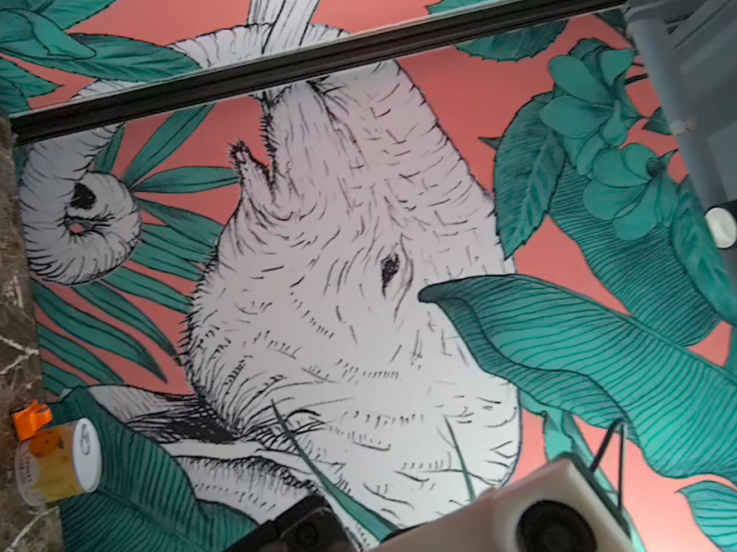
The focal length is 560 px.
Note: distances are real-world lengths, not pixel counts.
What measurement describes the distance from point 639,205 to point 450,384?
374mm

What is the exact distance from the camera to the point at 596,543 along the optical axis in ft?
0.569

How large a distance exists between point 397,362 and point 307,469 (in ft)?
0.596

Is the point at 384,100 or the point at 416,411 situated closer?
the point at 416,411

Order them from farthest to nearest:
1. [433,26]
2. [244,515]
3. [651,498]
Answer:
[433,26], [651,498], [244,515]

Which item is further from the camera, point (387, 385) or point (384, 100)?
point (384, 100)

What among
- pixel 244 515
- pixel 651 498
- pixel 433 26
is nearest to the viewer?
pixel 244 515

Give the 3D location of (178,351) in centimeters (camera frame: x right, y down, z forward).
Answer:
(-27.1, 9.8, 76.0)

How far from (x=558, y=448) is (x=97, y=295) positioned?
66.7 centimetres

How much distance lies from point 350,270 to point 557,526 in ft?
2.091

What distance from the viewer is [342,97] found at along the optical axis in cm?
84.8

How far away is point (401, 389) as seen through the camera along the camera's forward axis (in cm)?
78.3

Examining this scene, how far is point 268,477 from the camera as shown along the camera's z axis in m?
0.747

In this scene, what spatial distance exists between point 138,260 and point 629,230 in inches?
27.97

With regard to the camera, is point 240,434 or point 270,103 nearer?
point 240,434

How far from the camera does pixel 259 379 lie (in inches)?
30.16

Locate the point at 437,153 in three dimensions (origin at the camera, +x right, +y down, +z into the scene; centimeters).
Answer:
(9.8, -17.2, 84.6)

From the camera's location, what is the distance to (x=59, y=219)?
768mm

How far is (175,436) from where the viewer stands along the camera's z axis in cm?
74.1

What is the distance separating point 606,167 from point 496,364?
0.324 metres

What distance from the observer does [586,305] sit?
0.825m

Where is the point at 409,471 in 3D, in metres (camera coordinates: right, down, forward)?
(0.050, 0.245, 0.767)

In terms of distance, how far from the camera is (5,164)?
0.664 meters
